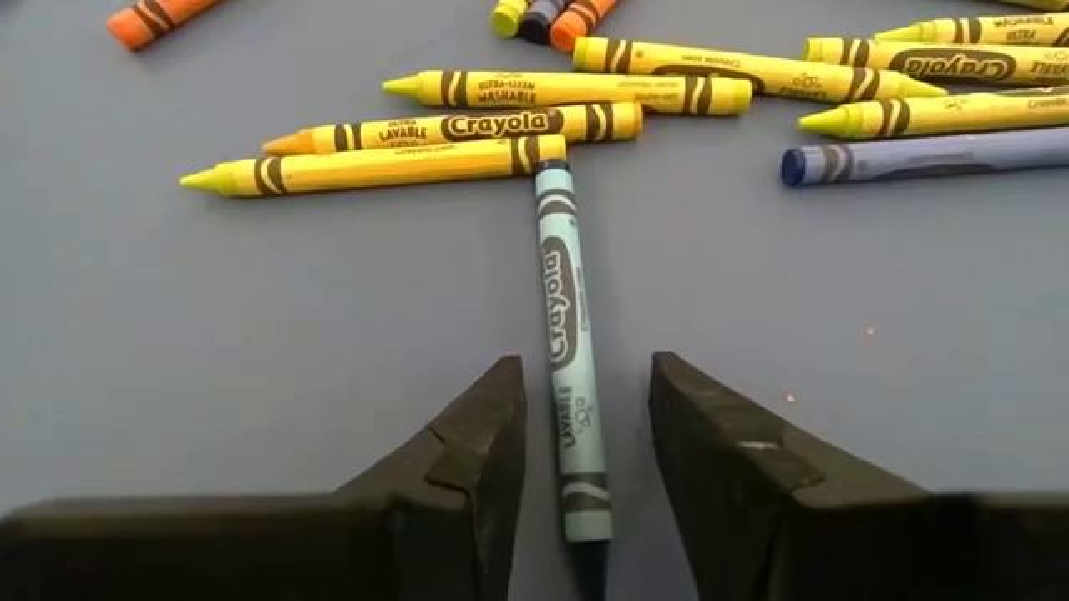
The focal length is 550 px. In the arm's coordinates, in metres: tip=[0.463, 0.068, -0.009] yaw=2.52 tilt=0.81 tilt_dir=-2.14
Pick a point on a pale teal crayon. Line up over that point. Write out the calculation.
Pale teal crayon: at (565, 361)
Spot straight below the gripper: (584, 389)
Offset right in the image ≈ -0.003 m
Offset up in the image ≈ 0.005 m
Image right, in the arm's axes = (cos(yaw), sin(yaw)) = (cos(2.52), sin(2.52)) = (-0.813, 0.582)
Image up, in the arm's axes = (-sin(yaw), cos(yaw)) = (-0.582, -0.813)
Move = offset right * image right + offset up * image up = -0.003 * (-0.813, 0.582) + 0.005 * (-0.582, -0.813) = (0.000, -0.006) m
Goal = tip + move = (0.463, 0.068) + (0.000, -0.006) = (0.463, 0.062) m
Length of the move = sqrt(0.000^2 + (-0.006)^2) = 0.006 m
Lined up already (within 0.02 m)? 0.006 < 0.02, so yes
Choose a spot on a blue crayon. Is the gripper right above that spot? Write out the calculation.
Blue crayon: at (927, 159)
Spot straight below the gripper: (584, 389)
Offset right in the image ≈ 0.080 m
Offset up in the image ≈ 0.051 m
Image right, in the arm's axes = (cos(yaw), sin(yaw)) = (cos(2.52), sin(2.52)) = (-0.813, 0.582)
Image up, in the arm's axes = (-sin(yaw), cos(yaw)) = (-0.582, -0.813)
Move = offset right * image right + offset up * image up = 0.080 * (-0.813, 0.582) + 0.051 * (-0.582, -0.813) = (-0.095, 0.005) m
Goal = tip + move = (0.463, 0.068) + (-0.095, 0.005) = (0.368, 0.073) m
Length of the move = sqrt((-0.095)^2 + 0.005^2) = 0.095 m
Lined up (within 0.02 m)? 0.095 >= 0.02, so no
